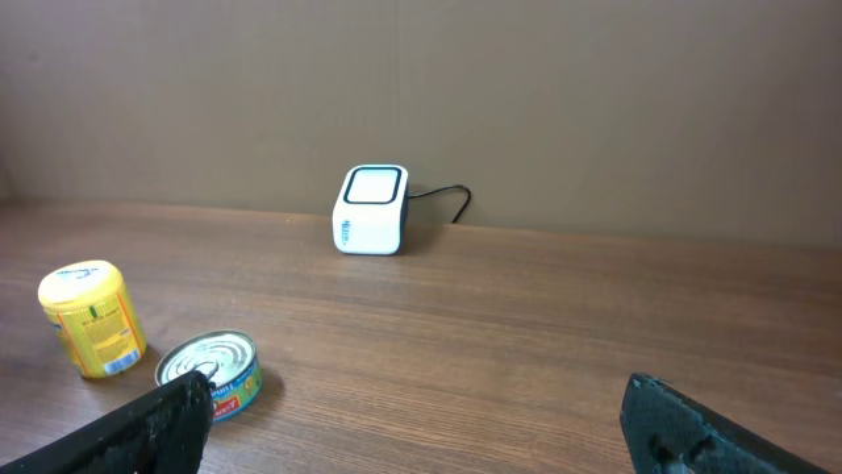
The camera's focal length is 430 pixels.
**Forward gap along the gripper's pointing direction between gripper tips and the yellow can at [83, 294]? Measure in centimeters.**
21.3 cm more.

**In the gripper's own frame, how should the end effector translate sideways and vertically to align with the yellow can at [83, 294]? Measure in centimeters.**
It's 26.7 cm to the left and 11.1 cm down.

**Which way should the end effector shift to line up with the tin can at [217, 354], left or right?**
My answer: left.

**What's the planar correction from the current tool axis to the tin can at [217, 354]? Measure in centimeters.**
Aligning the claw with the tin can at [217, 354] in the end effector's frame takes 16.1 cm to the left and 15.7 cm down.

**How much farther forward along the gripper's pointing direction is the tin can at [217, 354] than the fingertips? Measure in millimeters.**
That'd be 197 mm.

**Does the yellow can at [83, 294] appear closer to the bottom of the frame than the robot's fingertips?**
No.

